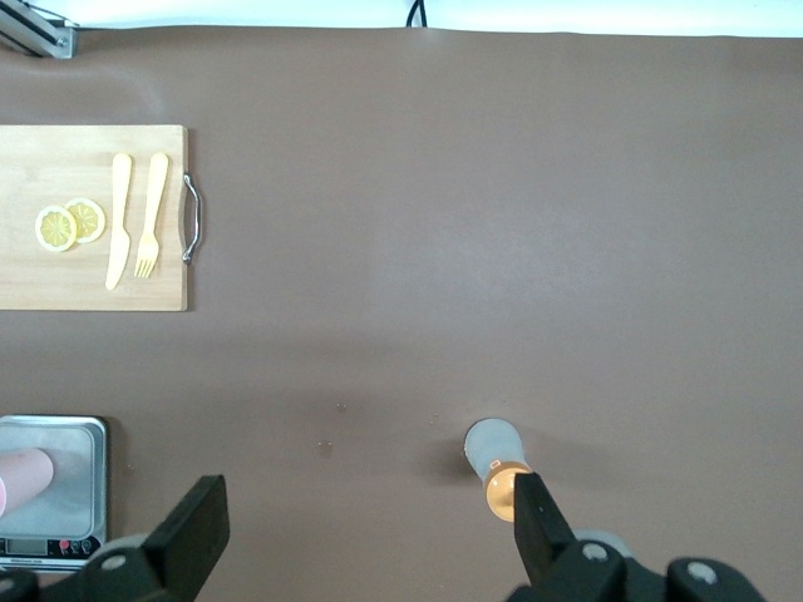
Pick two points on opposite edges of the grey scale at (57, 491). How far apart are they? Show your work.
True size ≈ 20.4 cm
Opposite edges: (53, 415), (53, 571)
Apparent size = 571 − 415 = 156 px
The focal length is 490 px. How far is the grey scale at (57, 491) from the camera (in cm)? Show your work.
Depth = focal length × true size / apparent size = 490 × 20.4 / 156 = 64.1 cm
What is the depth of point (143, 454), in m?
0.64
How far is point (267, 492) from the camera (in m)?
0.64
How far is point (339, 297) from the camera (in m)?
0.63
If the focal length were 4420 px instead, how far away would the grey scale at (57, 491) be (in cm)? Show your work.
Depth = focal length × true size / apparent size = 4420 × 20.4 / 156 = 578.0 cm
